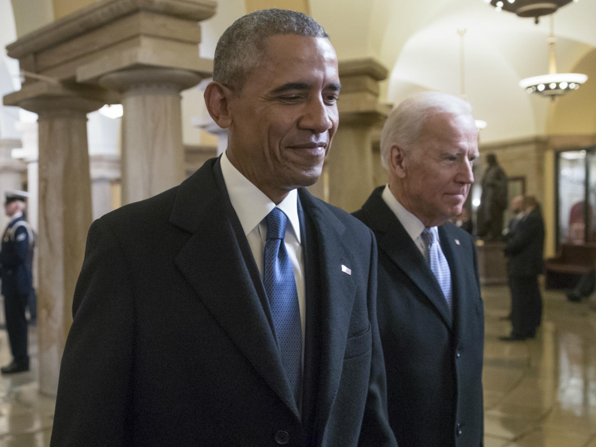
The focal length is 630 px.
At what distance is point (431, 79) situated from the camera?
15539mm

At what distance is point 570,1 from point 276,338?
280 inches

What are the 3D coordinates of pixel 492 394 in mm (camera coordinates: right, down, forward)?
(1652, 1457, 5332)

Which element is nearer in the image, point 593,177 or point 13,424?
point 13,424

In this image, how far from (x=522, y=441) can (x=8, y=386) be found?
4498 mm

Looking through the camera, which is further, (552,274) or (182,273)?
(552,274)

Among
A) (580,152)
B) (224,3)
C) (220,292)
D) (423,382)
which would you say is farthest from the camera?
(580,152)

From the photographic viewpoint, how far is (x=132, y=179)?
390 centimetres

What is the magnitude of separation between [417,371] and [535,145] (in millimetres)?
14516

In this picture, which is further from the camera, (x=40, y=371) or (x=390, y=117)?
(x=40, y=371)

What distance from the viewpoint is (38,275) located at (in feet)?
16.7

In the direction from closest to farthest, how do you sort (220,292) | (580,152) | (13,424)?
(220,292)
(13,424)
(580,152)

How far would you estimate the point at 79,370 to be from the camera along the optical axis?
1112 mm

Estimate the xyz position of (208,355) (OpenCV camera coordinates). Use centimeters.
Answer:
(-16, 24, 114)

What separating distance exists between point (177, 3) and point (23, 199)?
4495 mm

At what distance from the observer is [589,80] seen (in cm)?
1446

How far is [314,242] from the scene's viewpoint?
134 centimetres

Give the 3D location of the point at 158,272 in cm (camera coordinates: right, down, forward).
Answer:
(-26, 9, 115)

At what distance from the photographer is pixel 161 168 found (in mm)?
3890

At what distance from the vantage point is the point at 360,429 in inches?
53.9

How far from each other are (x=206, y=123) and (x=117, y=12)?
145 inches

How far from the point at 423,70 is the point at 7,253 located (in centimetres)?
1130

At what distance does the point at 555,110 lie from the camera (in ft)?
48.8
